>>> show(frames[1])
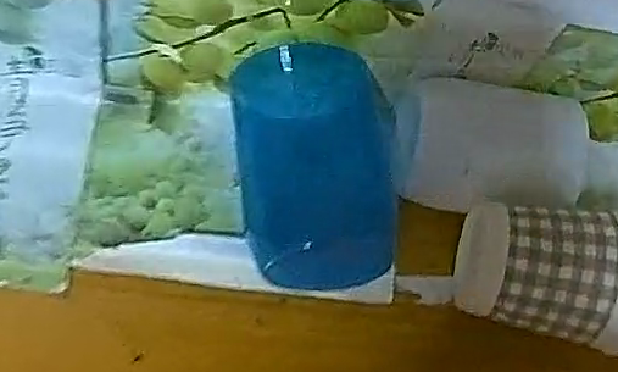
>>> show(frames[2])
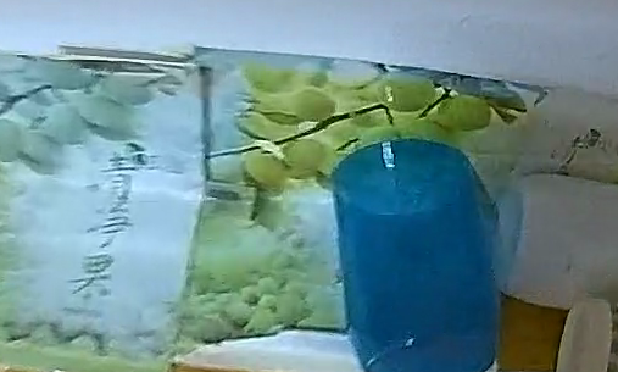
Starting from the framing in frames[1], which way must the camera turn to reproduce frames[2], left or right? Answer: Left.
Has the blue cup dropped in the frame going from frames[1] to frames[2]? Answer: Yes.
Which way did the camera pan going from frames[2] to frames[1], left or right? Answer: Right.
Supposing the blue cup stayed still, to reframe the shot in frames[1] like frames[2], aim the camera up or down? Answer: Up.
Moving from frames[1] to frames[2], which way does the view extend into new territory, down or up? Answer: Up.
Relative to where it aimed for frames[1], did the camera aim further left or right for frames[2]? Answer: Left.
